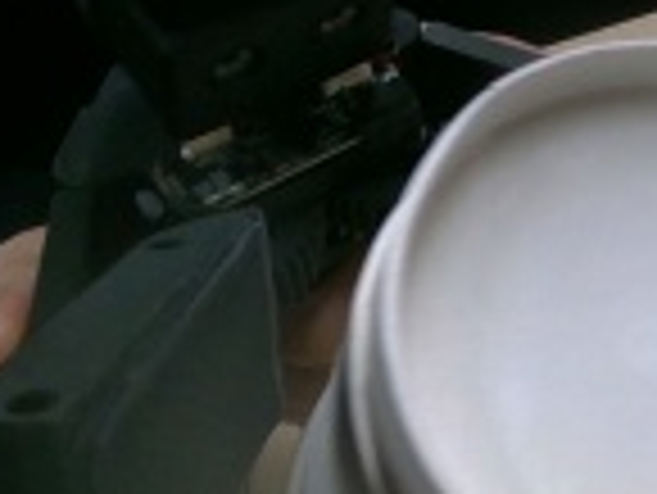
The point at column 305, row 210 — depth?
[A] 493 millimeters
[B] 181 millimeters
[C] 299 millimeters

B

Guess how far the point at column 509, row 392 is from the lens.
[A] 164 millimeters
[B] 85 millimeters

B

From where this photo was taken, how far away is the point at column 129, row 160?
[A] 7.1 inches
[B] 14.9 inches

A

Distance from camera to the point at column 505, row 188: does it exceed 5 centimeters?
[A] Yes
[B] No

A

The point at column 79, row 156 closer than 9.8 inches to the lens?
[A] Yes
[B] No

A

